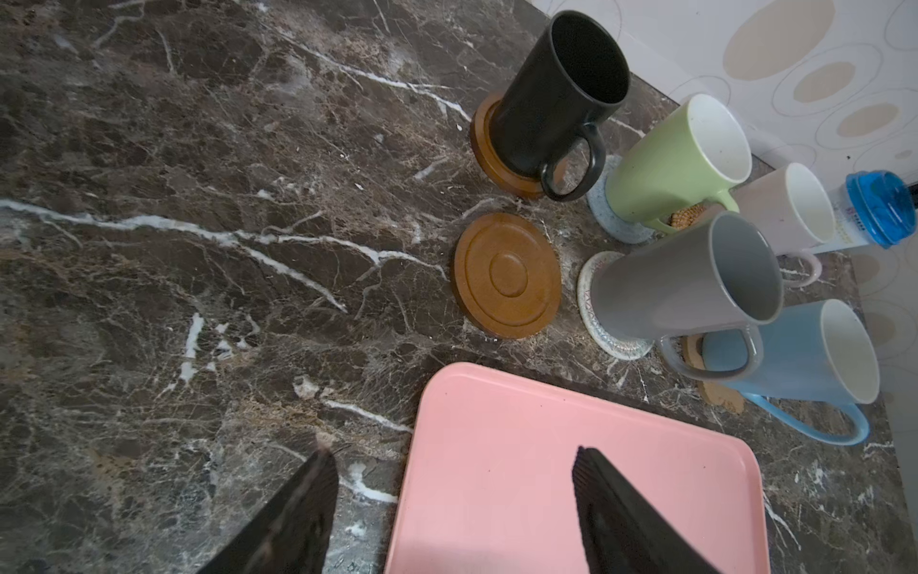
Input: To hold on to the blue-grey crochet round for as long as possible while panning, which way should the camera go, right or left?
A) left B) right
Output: B
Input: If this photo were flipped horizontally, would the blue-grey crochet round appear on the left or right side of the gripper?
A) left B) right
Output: A
